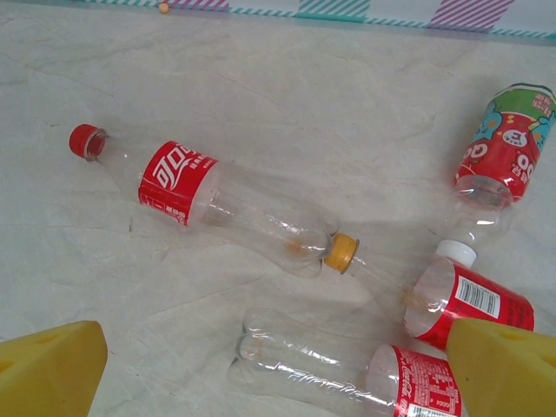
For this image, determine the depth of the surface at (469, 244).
295 millimetres
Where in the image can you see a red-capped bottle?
(182, 187)
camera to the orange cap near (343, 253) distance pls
276 millimetres
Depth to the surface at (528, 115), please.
318 millimetres
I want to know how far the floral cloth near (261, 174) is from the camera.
I don't see a floral cloth.
